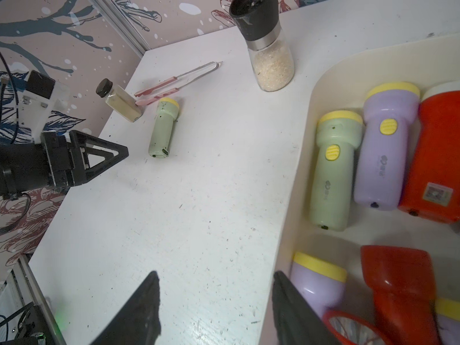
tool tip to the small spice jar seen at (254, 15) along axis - 22.3 cm.
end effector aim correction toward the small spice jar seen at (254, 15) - 4.4 cm to the right, then 14.0 cm up.
